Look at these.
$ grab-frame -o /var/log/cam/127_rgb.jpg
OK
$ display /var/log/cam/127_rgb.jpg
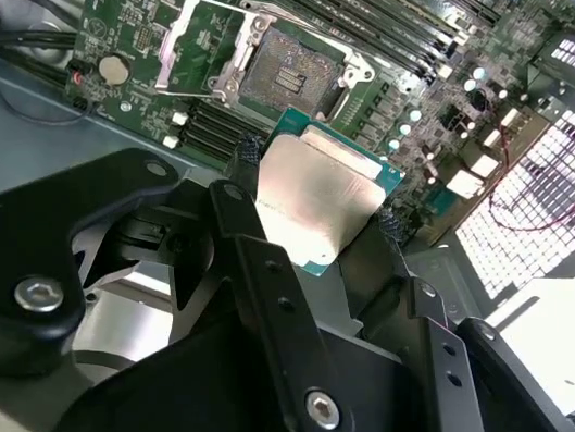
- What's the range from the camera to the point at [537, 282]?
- Roughly 9.3 in from the viewpoint.
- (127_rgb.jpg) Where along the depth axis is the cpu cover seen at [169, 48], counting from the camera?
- Estimated at 9.7 in.
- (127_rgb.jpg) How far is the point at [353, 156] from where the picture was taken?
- The camera is 5.6 in from the point at [353, 156].
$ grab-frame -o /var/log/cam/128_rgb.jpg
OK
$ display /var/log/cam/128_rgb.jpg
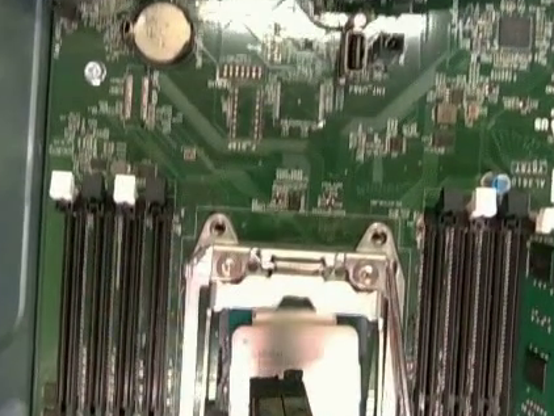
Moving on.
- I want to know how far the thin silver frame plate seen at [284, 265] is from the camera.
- Estimated at 7.0 in.
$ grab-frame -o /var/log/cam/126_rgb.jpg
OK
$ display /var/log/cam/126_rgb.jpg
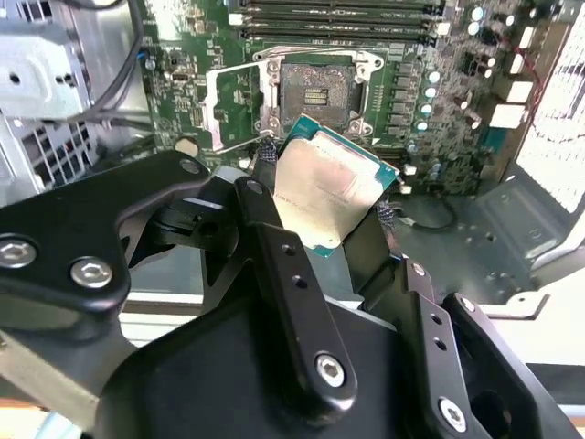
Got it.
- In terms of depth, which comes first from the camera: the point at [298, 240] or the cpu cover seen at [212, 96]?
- That would be the point at [298, 240].
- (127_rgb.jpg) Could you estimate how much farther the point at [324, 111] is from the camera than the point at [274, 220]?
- 6.6 in behind.
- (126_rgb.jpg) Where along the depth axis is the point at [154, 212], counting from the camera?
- Approximately 3.8 in.
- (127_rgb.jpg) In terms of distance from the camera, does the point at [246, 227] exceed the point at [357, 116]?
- no
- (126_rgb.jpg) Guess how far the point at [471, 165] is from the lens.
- That's 13.1 in.
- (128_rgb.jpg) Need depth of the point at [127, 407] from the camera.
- I'd say 7.1 in.
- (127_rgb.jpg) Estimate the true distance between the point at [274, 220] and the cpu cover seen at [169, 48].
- Looks like 5.9 in.
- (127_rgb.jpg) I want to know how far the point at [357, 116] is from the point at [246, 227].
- About 9.7 in apart.
